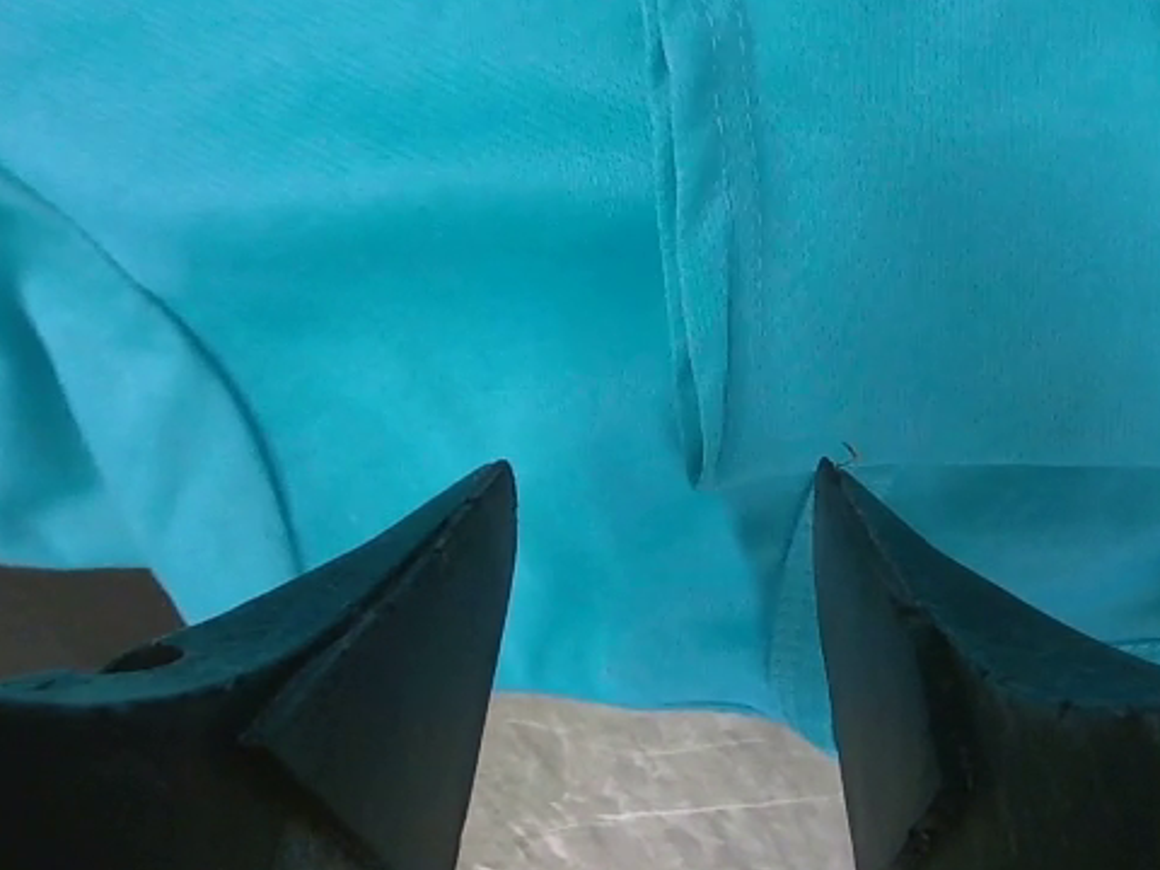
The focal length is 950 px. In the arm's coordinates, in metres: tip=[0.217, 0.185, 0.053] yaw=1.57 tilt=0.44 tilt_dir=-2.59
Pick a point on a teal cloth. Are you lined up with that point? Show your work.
Teal cloth: at (656, 151)
Going straight down, the gripper lands at: (714, 376)
Error right in the picture ≈ -0.009 m
Error up in the picture ≈ 0.043 m
Picture right, in the arm's axes = (cos(yaw), sin(yaw)) = (cos(1.57), sin(1.57)) = (0.001, 1.000)
Picture up, in the arm's axes = (-sin(yaw), cos(yaw)) = (-1.000, 0.001)
Move = error right × picture right + error up × picture up = -0.009 × (0.001, 1.000) + 0.043 × (-1.000, 0.001) = (-0.043, -0.009) m
Target = tip + move = (0.217, 0.185) + (-0.043, -0.009) = (0.174, 0.176) m
Distance to move = √((-0.043)² + (-0.009)²) = 0.044 m
Lined up (within 0.02 m)? 0.044 ≥ 0.02, so no
